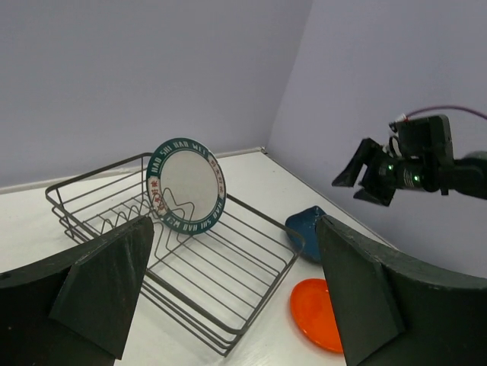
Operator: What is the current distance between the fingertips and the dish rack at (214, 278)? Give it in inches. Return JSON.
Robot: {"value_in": 17.4}
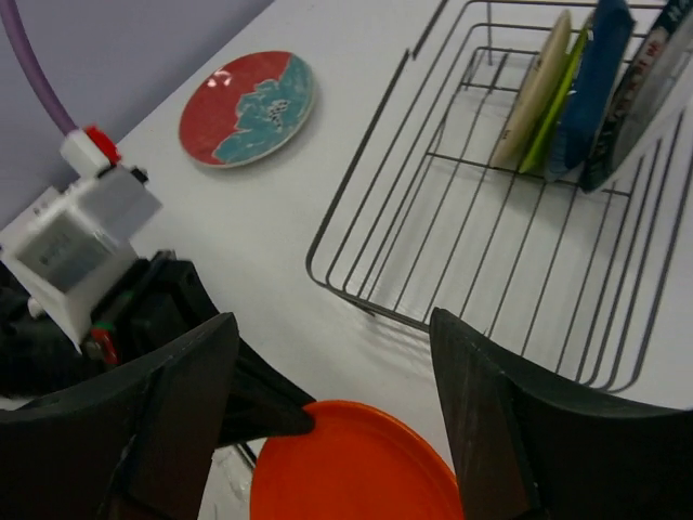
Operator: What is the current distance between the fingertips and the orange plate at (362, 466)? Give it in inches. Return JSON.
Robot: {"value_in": 5.3}
